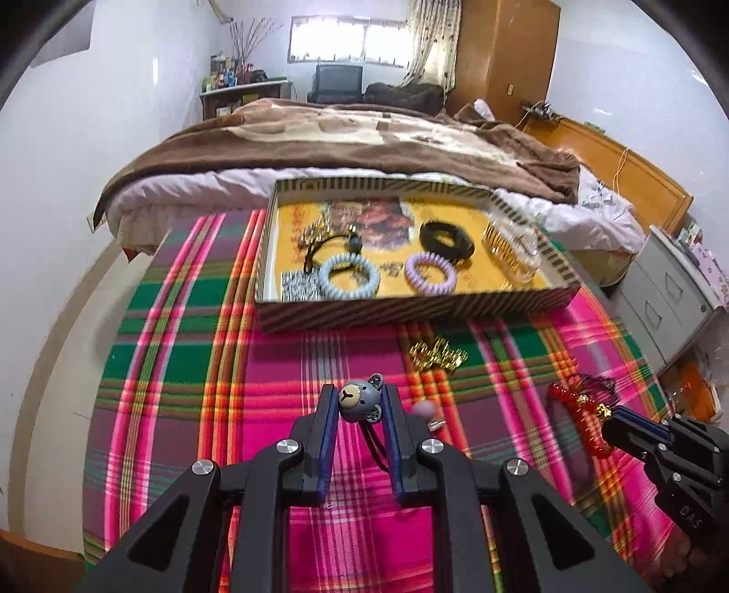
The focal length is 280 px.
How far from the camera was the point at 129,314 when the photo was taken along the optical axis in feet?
0.656

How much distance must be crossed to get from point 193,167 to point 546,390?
75.2 centimetres

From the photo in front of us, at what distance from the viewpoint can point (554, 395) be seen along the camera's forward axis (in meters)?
0.186

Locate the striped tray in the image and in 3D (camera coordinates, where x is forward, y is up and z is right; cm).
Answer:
(410, 315), at (21.5, 0.3, 3.8)

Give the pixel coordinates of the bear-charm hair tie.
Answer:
(359, 400)

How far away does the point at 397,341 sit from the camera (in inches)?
8.34

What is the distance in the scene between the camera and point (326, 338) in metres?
0.208

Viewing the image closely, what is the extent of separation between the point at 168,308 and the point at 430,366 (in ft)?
0.755

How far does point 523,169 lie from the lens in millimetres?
923

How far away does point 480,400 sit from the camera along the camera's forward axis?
18.3cm

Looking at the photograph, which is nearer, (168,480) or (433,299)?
(168,480)

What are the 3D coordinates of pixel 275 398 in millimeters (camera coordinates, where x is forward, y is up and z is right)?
(171, -52, -56)

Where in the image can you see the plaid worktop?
(182,365)

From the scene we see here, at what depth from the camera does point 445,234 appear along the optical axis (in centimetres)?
31.4

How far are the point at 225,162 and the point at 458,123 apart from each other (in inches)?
64.09

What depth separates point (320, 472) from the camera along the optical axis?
0.236ft

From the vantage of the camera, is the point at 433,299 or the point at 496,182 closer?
the point at 433,299

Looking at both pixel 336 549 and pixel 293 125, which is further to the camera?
pixel 293 125

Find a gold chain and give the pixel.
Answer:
(438, 358)

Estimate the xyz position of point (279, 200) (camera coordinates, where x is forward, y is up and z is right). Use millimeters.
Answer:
(337, 157, -108)

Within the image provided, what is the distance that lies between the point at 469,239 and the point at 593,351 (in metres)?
0.189
